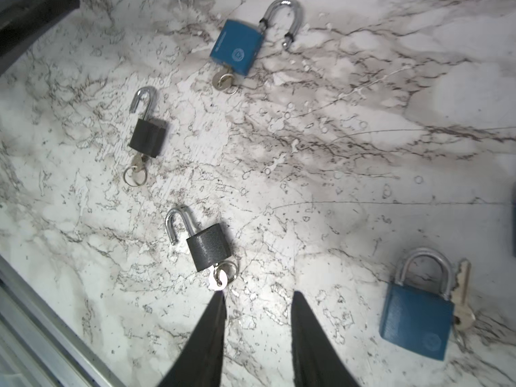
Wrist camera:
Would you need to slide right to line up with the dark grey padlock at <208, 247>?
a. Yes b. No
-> b.
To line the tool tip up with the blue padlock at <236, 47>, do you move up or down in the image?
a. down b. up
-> b.
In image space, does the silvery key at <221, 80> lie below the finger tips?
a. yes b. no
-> b.
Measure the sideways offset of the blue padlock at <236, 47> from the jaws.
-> left 1.7 centimetres
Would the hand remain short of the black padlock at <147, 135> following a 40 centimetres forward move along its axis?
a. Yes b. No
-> b.
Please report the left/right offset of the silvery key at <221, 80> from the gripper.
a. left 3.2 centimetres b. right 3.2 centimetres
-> a.
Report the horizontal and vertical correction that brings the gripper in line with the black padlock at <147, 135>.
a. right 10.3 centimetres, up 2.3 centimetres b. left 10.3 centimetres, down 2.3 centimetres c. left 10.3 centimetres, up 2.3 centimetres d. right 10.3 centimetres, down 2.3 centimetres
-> c.
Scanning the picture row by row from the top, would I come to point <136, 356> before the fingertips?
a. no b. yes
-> a.
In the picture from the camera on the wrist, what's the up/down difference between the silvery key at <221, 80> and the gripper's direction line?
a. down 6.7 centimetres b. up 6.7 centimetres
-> b.
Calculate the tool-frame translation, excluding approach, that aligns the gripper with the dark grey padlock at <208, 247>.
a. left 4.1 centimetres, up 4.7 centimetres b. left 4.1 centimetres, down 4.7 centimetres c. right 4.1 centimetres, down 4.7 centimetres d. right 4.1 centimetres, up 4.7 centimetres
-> b.
